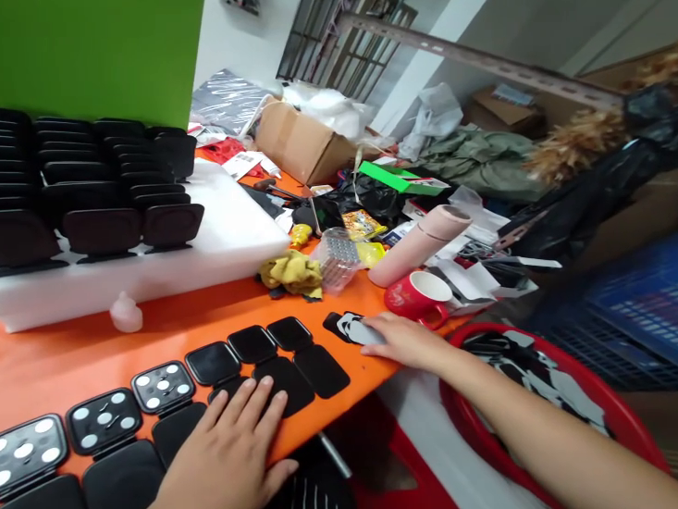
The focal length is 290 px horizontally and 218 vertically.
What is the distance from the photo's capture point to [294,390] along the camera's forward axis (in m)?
0.369

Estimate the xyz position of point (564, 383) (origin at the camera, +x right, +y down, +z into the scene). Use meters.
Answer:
(0.393, 0.305, 0.598)

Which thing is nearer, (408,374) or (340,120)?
(408,374)

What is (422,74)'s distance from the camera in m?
1.933

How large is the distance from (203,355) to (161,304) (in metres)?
0.112

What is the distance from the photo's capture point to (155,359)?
32.6 centimetres

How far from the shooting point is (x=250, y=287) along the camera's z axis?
18.89 inches

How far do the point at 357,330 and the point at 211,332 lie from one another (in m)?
0.233

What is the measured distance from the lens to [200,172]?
19.46 inches

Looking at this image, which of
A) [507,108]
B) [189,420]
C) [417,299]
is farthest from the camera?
[507,108]

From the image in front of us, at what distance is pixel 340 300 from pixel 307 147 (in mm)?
564

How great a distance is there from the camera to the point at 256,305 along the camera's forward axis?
0.453 metres

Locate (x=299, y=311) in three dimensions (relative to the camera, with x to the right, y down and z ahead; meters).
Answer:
(-0.068, 0.125, 0.478)

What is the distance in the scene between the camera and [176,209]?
268 mm

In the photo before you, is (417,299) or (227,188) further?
(417,299)

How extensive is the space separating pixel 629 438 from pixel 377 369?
1.445 ft

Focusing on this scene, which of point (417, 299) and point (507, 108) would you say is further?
point (507, 108)

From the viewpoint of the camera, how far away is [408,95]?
1950 mm

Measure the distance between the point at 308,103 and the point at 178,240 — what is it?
67.2 cm

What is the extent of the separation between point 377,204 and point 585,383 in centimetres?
59.1

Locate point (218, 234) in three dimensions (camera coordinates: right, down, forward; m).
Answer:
(-0.167, -0.036, 0.378)

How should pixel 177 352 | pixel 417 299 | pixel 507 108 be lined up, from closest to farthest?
pixel 177 352, pixel 417 299, pixel 507 108

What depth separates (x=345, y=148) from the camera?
0.771m
